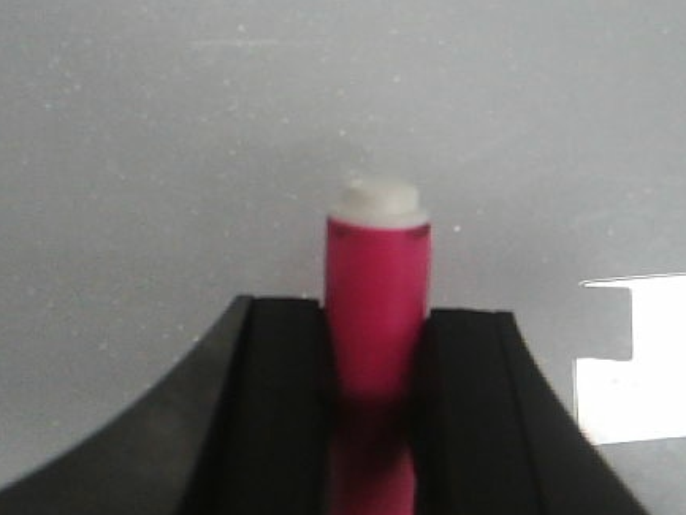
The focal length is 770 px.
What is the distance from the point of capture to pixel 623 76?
0.392 ft

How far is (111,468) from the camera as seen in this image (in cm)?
7.7

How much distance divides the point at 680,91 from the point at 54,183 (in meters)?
0.10

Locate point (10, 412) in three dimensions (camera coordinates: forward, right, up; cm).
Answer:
(12.9, -5.3, -2.4)

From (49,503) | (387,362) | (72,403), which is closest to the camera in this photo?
(49,503)

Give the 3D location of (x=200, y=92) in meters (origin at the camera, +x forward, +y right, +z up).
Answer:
(0.119, -0.022, 0.025)

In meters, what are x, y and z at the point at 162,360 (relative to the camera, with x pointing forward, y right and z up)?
(0.128, -0.029, -0.016)

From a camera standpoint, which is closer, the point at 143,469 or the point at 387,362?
the point at 143,469

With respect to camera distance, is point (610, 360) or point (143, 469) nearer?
point (143, 469)

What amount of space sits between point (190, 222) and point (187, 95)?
0.78 inches

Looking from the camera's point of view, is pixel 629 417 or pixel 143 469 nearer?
pixel 143 469

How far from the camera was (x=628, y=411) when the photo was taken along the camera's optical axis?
13.2cm

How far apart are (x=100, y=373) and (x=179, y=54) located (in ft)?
0.17

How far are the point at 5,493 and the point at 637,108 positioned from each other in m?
0.10

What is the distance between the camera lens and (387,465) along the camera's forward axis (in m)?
0.11

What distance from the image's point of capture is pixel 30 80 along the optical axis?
0.387 feet

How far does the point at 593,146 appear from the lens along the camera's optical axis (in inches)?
4.79

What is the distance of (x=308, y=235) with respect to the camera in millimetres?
124

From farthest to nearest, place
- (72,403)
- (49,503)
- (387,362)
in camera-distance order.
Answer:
1. (72,403)
2. (387,362)
3. (49,503)

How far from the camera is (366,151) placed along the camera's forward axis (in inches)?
4.77

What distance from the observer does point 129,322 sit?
127mm

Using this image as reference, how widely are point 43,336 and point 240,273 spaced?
0.03m
